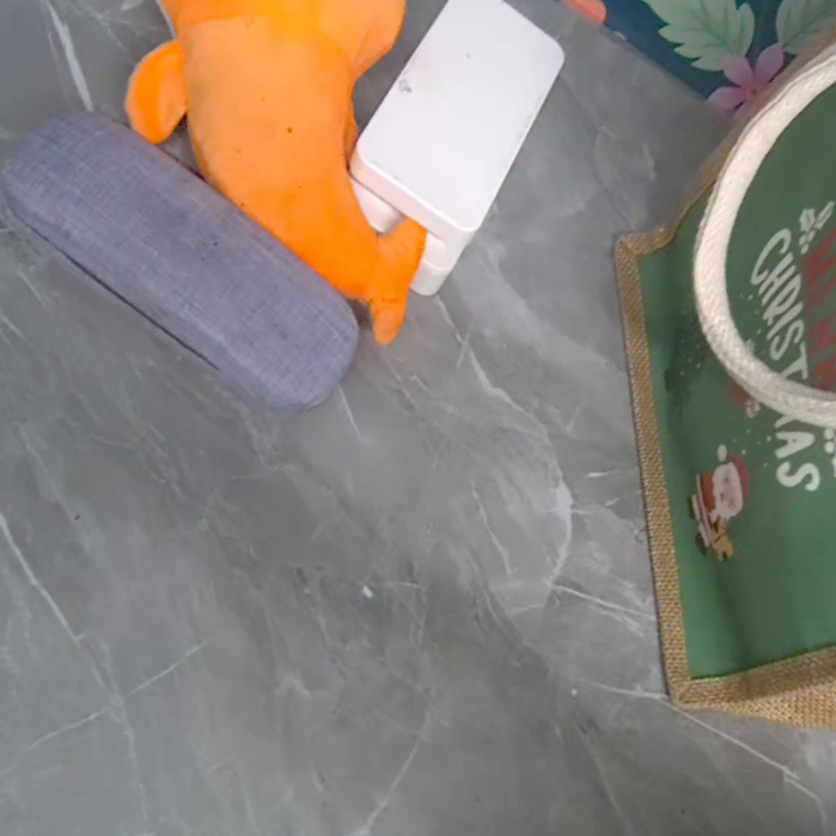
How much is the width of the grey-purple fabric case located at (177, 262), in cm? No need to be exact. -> 6 cm
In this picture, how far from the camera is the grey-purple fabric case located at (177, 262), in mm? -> 329 mm
